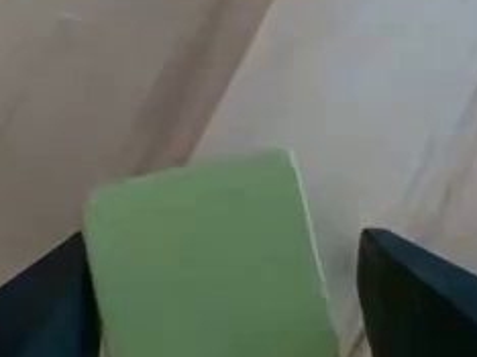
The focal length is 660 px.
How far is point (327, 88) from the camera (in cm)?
11.7
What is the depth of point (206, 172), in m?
0.090
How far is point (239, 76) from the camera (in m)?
0.118
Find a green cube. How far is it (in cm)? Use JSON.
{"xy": [206, 272], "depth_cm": 8.8}
